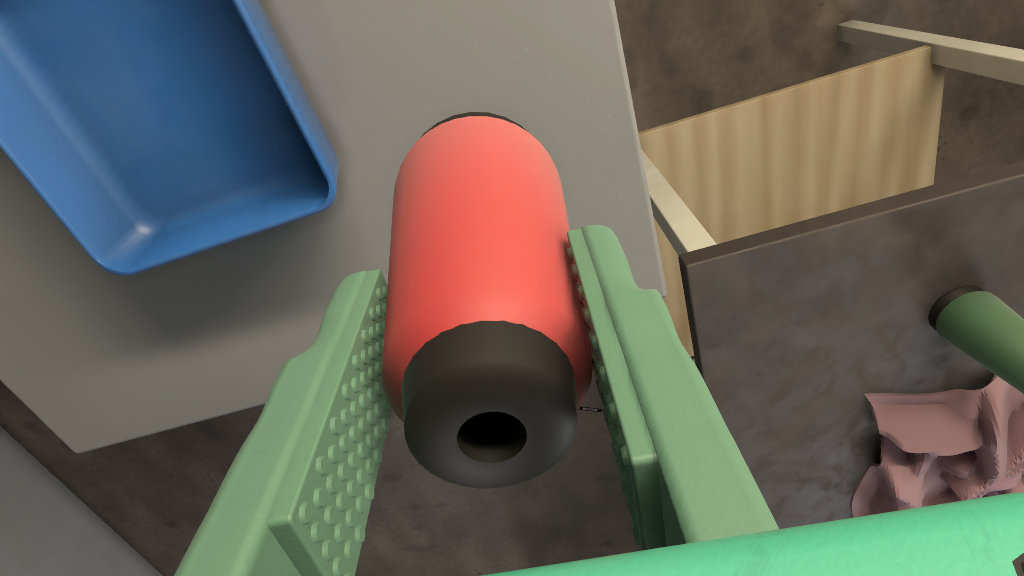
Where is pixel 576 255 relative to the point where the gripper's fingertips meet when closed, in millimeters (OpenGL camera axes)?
(21, 1, 28)

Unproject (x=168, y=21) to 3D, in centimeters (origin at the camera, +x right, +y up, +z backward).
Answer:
(-14.3, 11.1, -23.0)

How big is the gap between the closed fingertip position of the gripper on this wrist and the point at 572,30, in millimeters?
146

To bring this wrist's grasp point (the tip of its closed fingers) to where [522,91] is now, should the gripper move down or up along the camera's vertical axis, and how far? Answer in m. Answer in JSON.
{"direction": "up", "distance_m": 0.084}

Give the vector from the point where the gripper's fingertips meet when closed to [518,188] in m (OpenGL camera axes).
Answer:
(0.009, 0.019, 0.010)

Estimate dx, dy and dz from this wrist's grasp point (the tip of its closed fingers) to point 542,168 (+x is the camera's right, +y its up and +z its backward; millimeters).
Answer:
(16, 29, -14)

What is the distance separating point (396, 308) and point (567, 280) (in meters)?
0.035

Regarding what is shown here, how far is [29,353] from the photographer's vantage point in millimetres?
317

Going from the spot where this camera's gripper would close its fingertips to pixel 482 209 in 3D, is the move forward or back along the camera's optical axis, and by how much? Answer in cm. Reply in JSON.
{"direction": "back", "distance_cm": 2.3}

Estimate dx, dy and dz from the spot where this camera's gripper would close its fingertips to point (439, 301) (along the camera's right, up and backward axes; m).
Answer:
(-0.005, -0.008, 0.048)

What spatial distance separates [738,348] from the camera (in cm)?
55.7

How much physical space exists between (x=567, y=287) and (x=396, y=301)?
1.35 inches

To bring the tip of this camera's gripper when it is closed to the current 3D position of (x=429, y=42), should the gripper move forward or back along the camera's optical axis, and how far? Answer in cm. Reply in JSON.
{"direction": "forward", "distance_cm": 9.5}

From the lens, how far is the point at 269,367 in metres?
0.329

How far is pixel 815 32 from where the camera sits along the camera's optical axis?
41.88 inches

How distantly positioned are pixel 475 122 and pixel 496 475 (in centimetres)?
11.1

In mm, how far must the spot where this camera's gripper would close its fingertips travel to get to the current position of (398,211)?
28

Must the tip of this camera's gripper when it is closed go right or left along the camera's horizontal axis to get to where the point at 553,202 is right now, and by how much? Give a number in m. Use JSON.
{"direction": "right", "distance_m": 0.018}

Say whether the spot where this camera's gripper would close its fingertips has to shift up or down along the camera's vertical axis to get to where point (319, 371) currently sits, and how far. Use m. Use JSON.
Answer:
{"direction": "down", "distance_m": 0.020}

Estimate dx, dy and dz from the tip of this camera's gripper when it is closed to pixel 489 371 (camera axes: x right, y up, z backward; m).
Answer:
(0.004, -0.019, 0.058)
